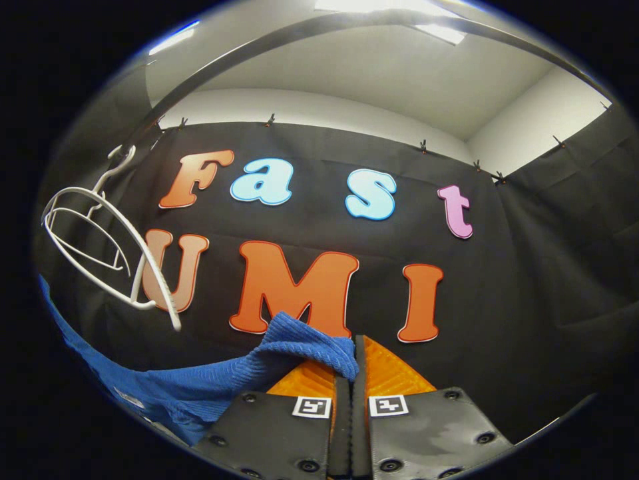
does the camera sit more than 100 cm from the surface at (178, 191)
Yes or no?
no

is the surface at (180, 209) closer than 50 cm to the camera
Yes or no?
no

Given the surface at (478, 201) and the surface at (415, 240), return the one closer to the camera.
surface at (415, 240)

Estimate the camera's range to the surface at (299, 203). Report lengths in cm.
75

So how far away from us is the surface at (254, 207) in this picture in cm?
74

